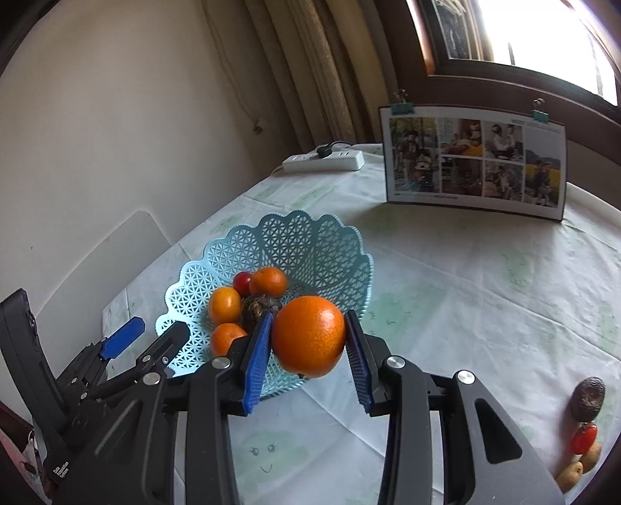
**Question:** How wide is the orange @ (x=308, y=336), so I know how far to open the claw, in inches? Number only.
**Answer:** 1.4

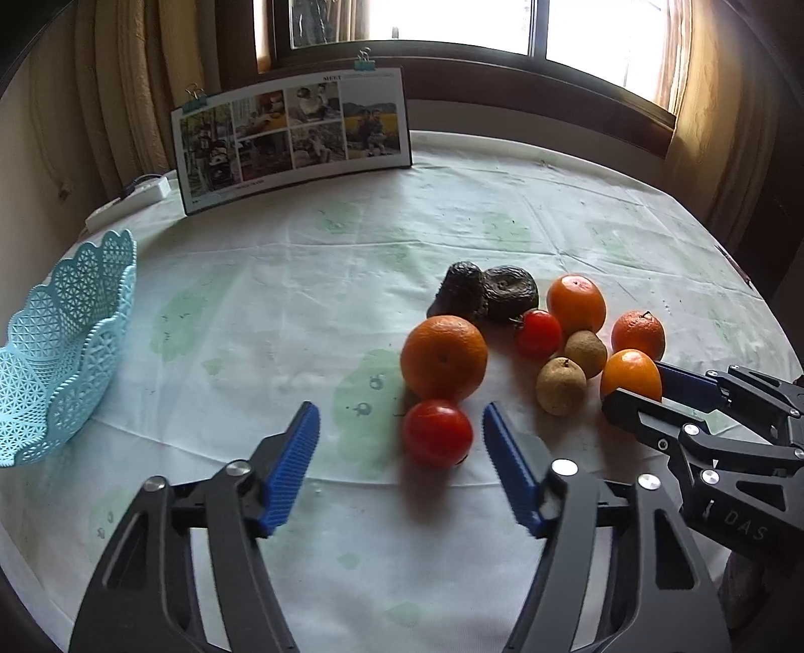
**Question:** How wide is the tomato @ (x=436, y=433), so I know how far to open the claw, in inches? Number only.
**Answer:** 1.1

